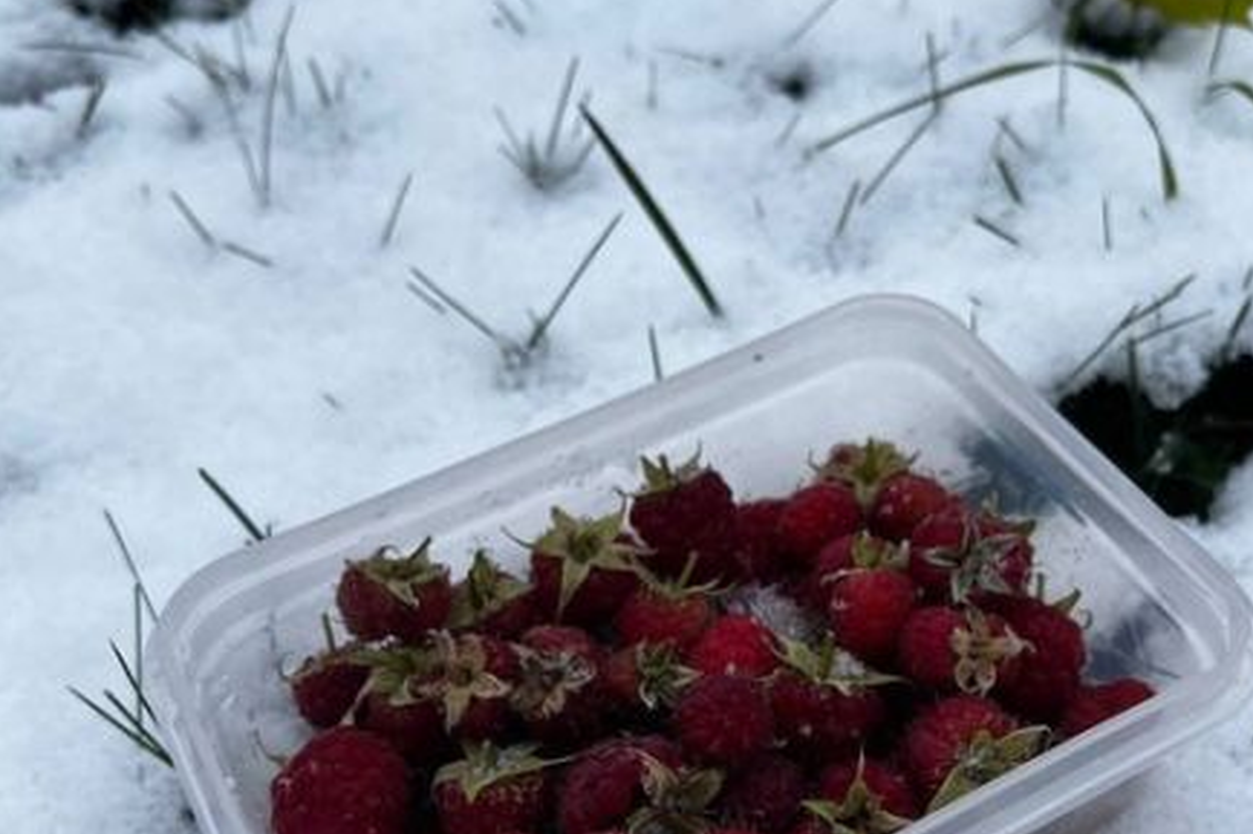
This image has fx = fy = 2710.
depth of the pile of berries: 43.2 cm
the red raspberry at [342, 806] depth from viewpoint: 41.1 cm
